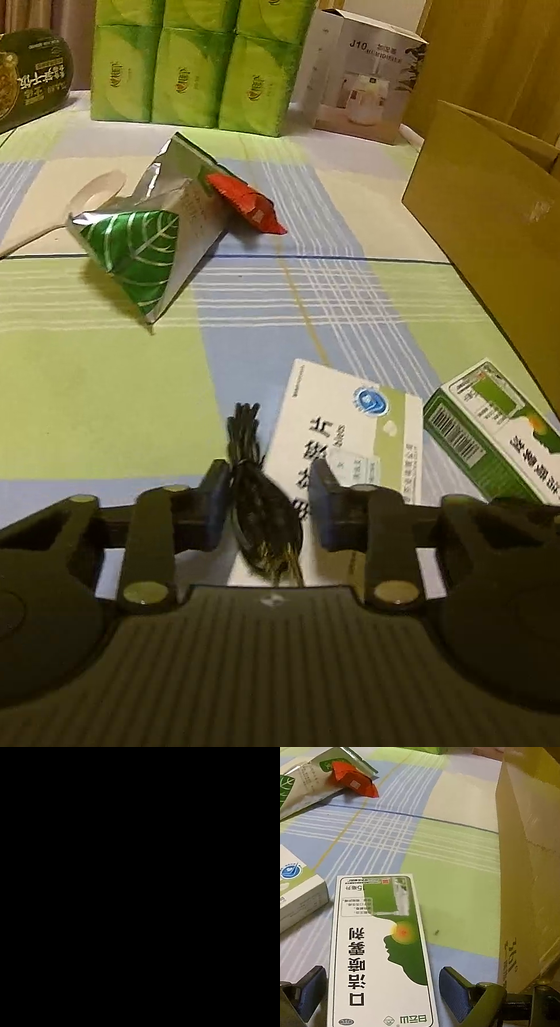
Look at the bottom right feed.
**Give me the range from the camera to the spot at (x=530, y=872).**
15.3 cm

**Do you think the spot at (x=317, y=810) or the spot at (x=289, y=885) is closer to the camera?**
the spot at (x=289, y=885)

**Looking at this photo, is the spot at (x=541, y=962) farther from the camera than the spot at (x=316, y=911)?**
no

**distance from camera to the spot at (x=419, y=924)?**
14.5 cm

